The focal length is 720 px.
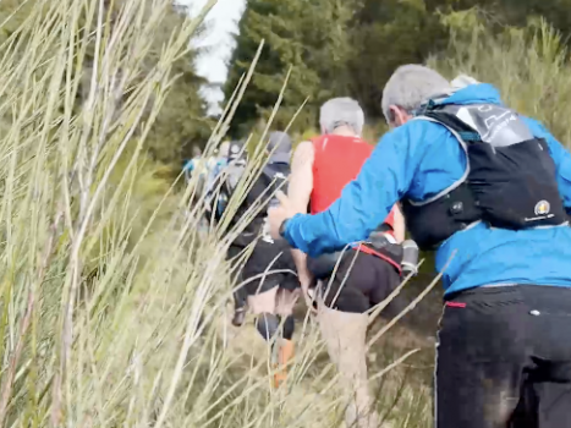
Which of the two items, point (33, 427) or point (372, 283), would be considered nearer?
point (33, 427)

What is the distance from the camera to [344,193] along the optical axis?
180cm

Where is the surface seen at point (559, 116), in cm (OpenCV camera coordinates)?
(185, -66, 480)

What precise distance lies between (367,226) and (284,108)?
1949cm

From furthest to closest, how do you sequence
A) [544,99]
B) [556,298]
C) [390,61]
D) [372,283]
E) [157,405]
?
[390,61] → [544,99] → [372,283] → [556,298] → [157,405]

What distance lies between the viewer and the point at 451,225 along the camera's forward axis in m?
1.80

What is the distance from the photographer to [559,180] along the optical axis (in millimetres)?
2002

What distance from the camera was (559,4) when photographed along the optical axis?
26.5ft

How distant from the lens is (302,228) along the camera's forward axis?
5.94 ft

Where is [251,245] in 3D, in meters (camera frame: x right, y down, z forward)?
(-0.04, 0.04, 0.94)

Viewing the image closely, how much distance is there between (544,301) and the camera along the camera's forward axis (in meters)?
1.73

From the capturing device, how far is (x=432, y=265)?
5235mm

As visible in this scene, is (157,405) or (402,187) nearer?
(157,405)

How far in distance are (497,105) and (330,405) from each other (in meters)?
1.11

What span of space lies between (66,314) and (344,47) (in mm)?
15696

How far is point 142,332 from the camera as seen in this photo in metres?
0.93

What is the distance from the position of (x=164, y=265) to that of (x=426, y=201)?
1064 millimetres

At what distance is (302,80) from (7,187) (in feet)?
60.5

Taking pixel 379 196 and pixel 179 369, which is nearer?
pixel 179 369

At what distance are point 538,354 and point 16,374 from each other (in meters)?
1.39

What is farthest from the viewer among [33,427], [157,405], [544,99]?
[544,99]

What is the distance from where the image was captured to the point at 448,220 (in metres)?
1.81

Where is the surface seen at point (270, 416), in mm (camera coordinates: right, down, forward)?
(-20, 272, 966)
